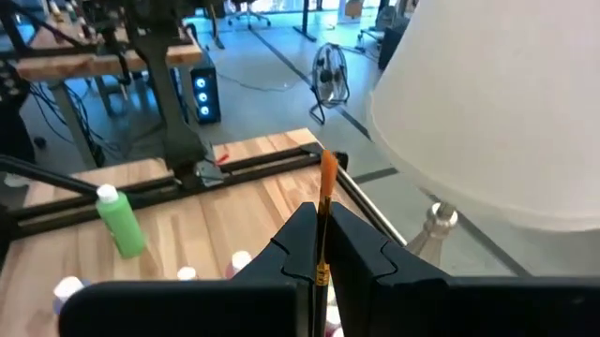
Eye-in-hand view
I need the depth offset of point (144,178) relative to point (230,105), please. -204 cm
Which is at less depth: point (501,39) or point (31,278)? point (501,39)
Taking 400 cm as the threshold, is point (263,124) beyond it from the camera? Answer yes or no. no
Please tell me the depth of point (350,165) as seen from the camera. 225 cm
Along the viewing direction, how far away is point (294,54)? 398 cm
